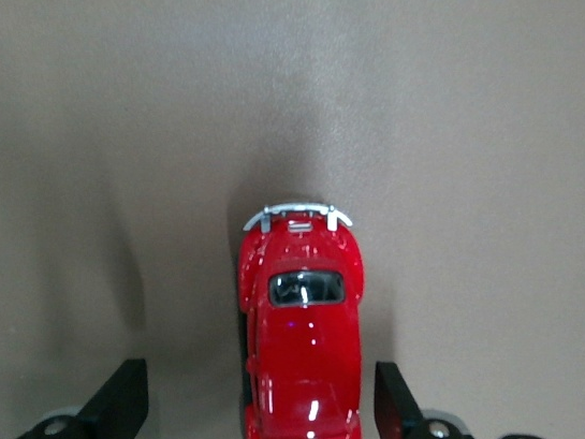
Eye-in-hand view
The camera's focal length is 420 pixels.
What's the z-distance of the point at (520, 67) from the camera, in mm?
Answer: 153 millimetres
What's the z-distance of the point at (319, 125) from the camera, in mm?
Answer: 149 millimetres
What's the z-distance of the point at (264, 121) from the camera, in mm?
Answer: 147 millimetres
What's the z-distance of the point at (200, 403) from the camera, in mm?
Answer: 162 millimetres
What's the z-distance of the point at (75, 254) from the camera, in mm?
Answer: 148 millimetres
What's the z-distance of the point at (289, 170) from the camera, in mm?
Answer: 151 millimetres
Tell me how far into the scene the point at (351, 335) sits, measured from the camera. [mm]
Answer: 129 millimetres
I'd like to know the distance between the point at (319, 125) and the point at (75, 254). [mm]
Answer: 99 millimetres
